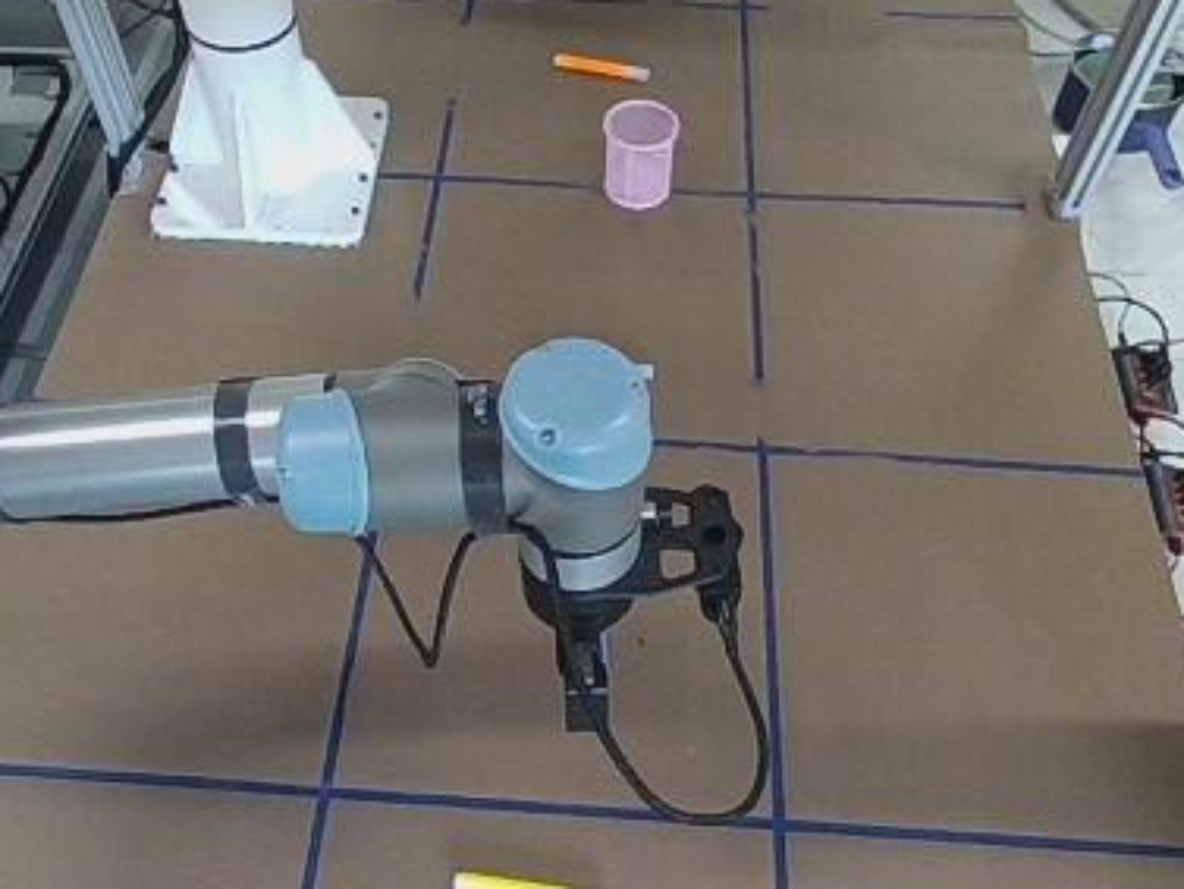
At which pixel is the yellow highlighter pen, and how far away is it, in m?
(485, 887), 0.970 m
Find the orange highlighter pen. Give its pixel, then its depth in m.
(566, 61), 1.613 m
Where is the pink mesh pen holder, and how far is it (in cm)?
(639, 158), 141.8 cm
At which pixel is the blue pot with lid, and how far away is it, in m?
(1169, 89), 1.638 m
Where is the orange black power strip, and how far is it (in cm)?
(1179, 485), 129.0 cm
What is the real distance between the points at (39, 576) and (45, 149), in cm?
179.0
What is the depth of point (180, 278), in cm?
139.0
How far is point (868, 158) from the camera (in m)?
1.510
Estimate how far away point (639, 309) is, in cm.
135.4
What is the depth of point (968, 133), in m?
1.539
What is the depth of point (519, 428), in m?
0.571
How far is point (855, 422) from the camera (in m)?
1.262
